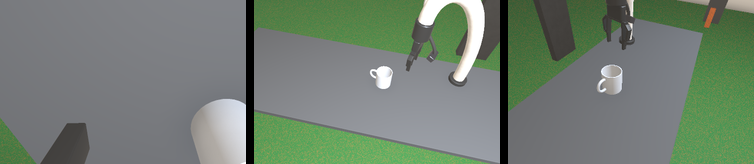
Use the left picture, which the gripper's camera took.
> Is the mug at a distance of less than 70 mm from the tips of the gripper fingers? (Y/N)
N
